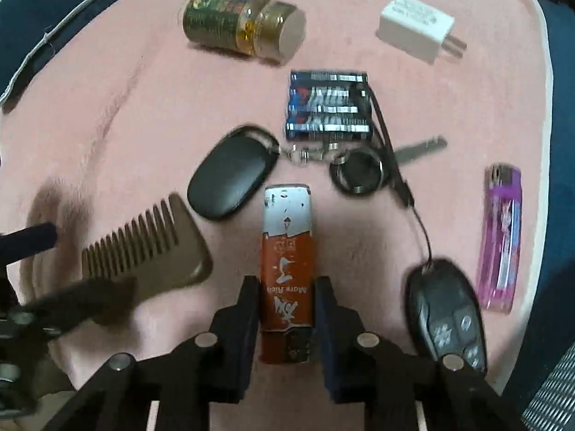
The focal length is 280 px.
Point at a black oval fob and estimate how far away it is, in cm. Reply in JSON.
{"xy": [232, 179], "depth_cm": 14.1}
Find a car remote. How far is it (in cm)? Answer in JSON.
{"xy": [448, 313], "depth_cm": 10.1}
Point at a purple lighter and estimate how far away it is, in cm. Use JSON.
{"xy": [500, 239], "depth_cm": 10.9}
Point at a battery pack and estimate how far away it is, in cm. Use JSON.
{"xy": [328, 105], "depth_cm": 14.4}
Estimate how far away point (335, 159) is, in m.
0.138
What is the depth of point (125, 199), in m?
0.159
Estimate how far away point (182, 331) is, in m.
0.133
